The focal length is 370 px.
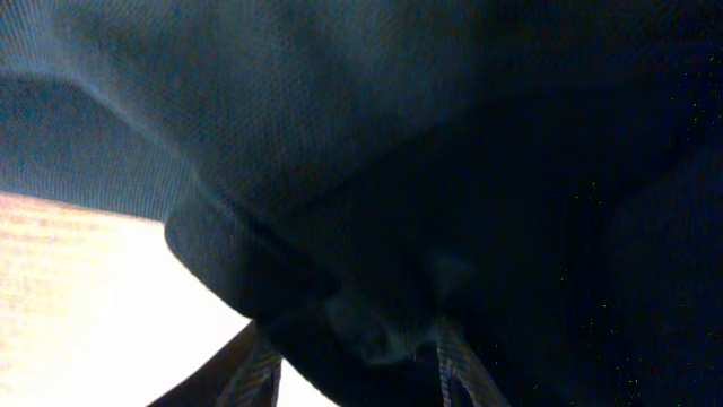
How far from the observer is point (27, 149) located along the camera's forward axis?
0.098 meters

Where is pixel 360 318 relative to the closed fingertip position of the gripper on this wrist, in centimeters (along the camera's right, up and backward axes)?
(0.1, 0.5, 0.0)

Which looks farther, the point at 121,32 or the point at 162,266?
the point at 162,266

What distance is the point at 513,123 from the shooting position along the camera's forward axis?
0.275 feet

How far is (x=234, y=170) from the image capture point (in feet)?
0.279

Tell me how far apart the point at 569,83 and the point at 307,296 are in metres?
0.080

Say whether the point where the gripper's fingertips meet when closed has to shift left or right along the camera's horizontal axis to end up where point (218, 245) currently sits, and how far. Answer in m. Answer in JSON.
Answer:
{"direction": "left", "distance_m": 0.035}

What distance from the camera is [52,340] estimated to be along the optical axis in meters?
0.116

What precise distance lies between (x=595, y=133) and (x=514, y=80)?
23 millimetres

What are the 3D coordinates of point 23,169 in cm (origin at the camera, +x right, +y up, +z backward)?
(-9.2, 0.9, -10.0)

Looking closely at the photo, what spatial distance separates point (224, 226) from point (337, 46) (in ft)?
0.167

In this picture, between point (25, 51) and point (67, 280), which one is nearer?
point (25, 51)

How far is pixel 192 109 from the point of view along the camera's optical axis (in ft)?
0.272

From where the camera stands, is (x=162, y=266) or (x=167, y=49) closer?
(x=167, y=49)

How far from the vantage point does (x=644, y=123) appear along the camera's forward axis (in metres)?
0.080

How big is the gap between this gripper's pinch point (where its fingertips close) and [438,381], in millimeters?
28

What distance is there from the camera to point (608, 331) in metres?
0.093

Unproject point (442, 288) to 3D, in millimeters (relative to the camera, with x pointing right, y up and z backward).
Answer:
(22, -23, -95)

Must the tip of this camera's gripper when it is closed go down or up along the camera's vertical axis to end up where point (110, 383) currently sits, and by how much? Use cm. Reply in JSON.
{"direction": "down", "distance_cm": 2.4}

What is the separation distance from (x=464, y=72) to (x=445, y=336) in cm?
5.9

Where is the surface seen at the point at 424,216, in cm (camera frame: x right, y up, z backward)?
(1.6, -0.4, -9.1)

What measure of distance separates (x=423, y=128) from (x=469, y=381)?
0.053 meters

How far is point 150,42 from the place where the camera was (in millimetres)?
81

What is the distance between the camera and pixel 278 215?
89 mm

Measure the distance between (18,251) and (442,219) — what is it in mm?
124
